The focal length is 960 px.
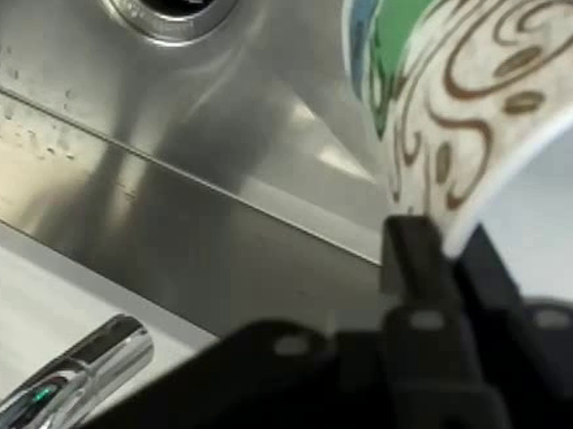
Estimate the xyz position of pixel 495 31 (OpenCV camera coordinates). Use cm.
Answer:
(3.6, -3.2, 16.7)

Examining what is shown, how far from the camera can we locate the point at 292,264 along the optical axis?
57.7 centimetres

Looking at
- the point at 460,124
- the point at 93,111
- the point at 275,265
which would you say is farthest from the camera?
the point at 93,111

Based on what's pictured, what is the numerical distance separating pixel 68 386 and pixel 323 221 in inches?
14.17

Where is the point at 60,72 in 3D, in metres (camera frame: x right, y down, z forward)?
(-0.160, -0.101, 0.668)

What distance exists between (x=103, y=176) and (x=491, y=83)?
0.49 m

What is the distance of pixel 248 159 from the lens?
0.62 m

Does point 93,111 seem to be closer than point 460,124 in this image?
No

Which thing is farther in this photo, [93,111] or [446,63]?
[93,111]

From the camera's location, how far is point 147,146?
2.135 ft

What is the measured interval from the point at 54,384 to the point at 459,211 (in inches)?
5.66

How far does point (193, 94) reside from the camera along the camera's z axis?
2.049 ft

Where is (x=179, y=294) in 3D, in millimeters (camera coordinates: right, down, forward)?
(-58, 43, 512)

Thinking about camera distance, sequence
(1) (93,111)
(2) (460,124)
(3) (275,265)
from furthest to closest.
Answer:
(1) (93,111), (3) (275,265), (2) (460,124)

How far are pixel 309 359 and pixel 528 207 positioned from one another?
104 mm

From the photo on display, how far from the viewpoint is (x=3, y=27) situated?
0.68 metres

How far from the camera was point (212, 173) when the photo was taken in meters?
0.63

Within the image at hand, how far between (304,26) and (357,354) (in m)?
0.47

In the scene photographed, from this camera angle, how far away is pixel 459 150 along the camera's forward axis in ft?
0.51

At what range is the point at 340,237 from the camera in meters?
0.60

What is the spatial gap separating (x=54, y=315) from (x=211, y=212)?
14.9cm

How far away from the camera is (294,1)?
0.57 metres

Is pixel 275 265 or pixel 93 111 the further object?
pixel 93 111
